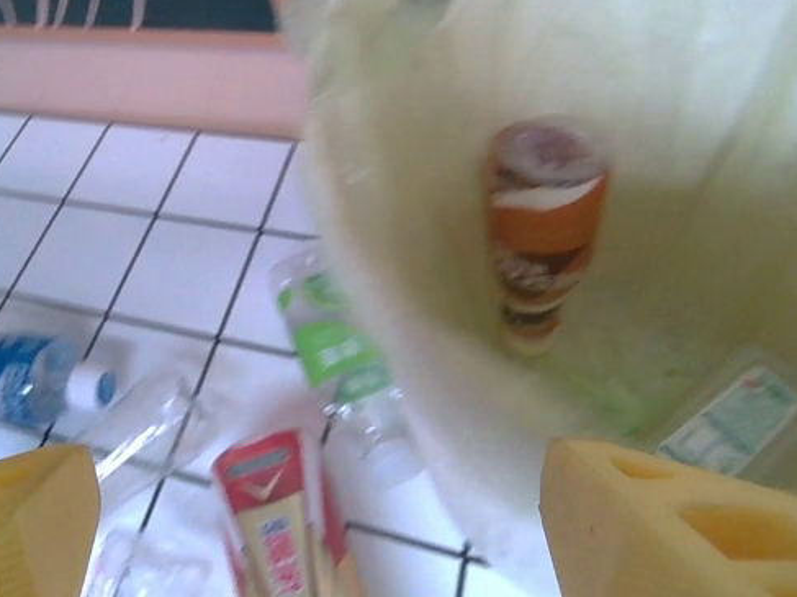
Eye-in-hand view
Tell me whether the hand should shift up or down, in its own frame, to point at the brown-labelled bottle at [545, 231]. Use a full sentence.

In the tool frame, pointing straight at the brown-labelled bottle at [545, 231] requires the gripper to move down.

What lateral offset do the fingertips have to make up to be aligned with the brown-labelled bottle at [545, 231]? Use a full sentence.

Centering the tool tip on the brown-labelled bottle at [545, 231] calls for a sideways translation of 11.8 cm right.

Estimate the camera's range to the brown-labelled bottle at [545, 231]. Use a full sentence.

The brown-labelled bottle at [545, 231] appears at a camera distance of 32.3 cm.

